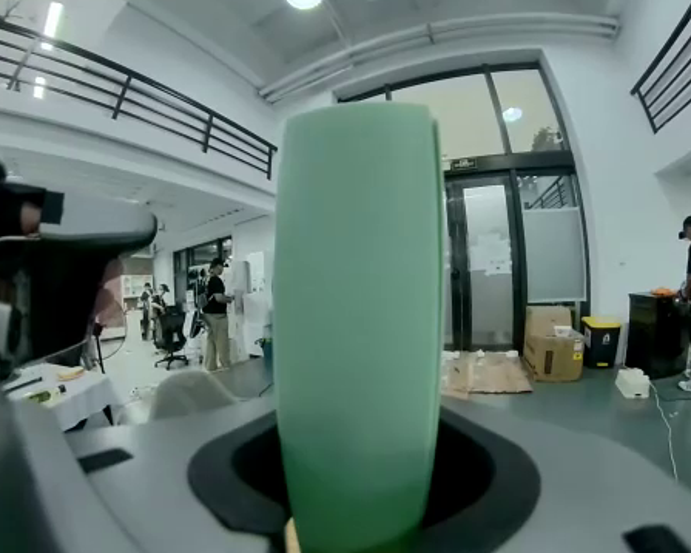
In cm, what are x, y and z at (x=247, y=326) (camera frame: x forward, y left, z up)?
(343.3, 150.3, -75.5)

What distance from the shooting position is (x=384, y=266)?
9.2 cm

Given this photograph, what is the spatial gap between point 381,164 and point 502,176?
329.8cm

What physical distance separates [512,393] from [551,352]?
54.5 cm

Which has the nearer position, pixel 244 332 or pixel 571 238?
pixel 571 238

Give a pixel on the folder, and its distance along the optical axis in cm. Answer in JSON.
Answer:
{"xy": [357, 325], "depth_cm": 9.4}

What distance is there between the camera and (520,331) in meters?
2.369

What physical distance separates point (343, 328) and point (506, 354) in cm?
319.1

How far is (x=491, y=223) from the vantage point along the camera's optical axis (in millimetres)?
2536

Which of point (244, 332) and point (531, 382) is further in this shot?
point (244, 332)

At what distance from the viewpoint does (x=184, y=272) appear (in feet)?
18.974

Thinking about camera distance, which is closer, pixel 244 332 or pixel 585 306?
pixel 585 306

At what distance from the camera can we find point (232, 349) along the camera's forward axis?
3649 mm

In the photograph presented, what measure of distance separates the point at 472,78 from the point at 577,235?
2733 millimetres

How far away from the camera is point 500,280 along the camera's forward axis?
249.5 centimetres

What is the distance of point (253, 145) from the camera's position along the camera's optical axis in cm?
344.8

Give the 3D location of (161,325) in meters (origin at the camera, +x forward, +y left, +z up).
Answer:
(3.467, 3.169, -0.804)

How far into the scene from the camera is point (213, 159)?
2608 mm
